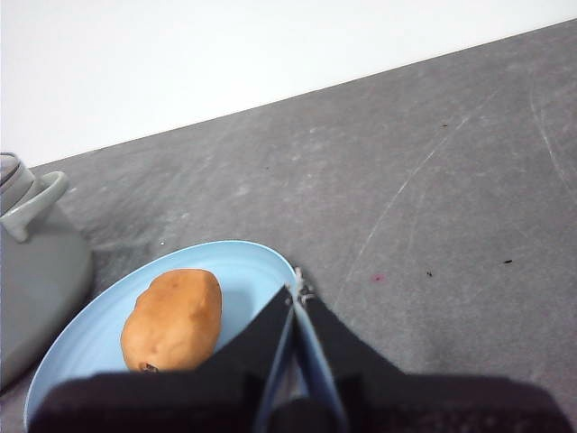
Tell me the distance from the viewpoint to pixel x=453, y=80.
0.584 m
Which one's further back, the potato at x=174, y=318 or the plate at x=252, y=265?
The plate
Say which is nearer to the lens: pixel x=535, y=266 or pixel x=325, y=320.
Pixel x=325, y=320
